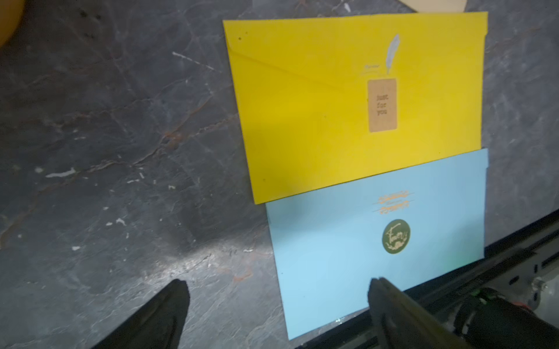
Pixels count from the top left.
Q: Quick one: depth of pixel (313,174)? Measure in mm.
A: 148
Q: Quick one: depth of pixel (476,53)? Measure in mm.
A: 173
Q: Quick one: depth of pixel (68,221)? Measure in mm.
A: 112
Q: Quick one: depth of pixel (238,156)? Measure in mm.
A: 132
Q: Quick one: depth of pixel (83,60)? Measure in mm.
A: 105
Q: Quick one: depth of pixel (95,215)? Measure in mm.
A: 115
